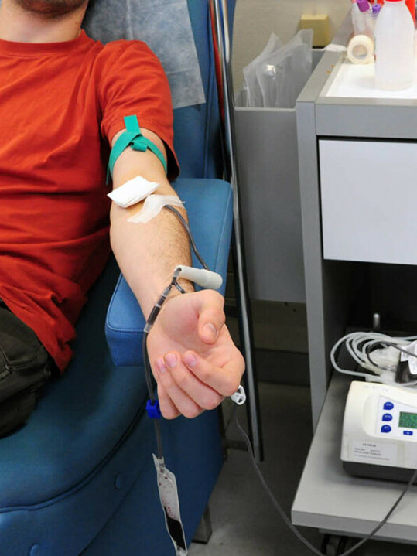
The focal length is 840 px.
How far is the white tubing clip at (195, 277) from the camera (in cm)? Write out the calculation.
Opposite edges: (174, 270), (222, 284)
Actual size ≈ 6.4 cm
Size in the image = √((222 - 174)² + (284 - 270)²) = 50 px
Distance from the camera = focal length · actual size / size in the image = 840 · 6.4 / 50 = 107.5 cm
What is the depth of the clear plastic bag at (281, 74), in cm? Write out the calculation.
Opposite edges: (275, 34), (275, 108)
Actual size ≈ 14.7 cm
Size in the image = 108 - 34 = 74 px
Distance from the camera = focal length · actual size / size in the image = 840 · 14.7 / 74 = 166.9 cm
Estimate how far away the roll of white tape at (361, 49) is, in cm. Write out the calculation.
Opposite edges: (359, 34), (359, 64)
Actual size ≈ 5.2 cm
Size in the image = 64 - 34 = 30 px
Distance from the camera = focal length · actual size / size in the image = 840 · 5.2 / 30 = 145.6 cm
